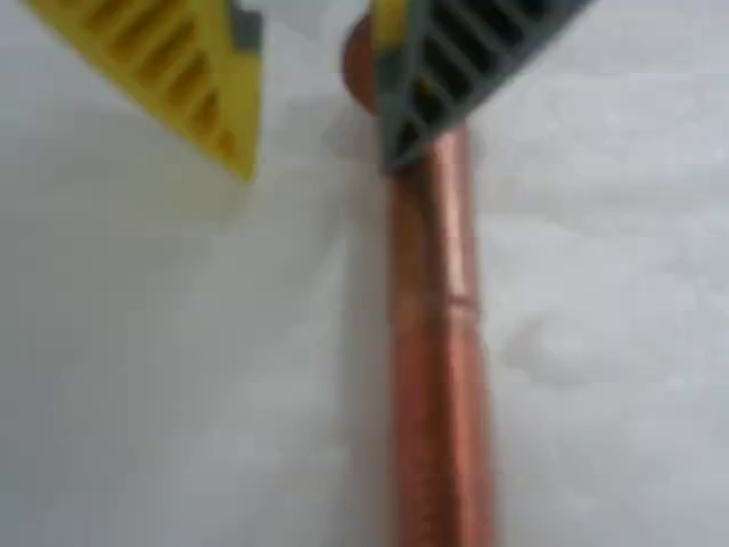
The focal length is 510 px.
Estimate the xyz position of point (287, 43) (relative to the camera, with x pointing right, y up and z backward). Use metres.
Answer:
(-0.017, 0.050, -0.113)

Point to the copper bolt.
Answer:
(439, 377)

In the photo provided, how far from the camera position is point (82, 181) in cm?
12.2

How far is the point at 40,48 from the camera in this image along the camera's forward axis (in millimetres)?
113

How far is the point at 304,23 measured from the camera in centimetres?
11.2

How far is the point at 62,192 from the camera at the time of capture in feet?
0.401

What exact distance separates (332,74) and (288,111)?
13mm

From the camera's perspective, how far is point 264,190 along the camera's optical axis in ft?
0.406

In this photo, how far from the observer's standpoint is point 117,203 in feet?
0.404

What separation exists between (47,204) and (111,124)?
25 millimetres

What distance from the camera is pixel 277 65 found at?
115mm

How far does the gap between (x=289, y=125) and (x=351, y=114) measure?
1.5 cm

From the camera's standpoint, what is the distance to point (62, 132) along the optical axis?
119 mm

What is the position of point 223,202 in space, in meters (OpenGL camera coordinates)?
(-0.034, 0.017, -0.124)
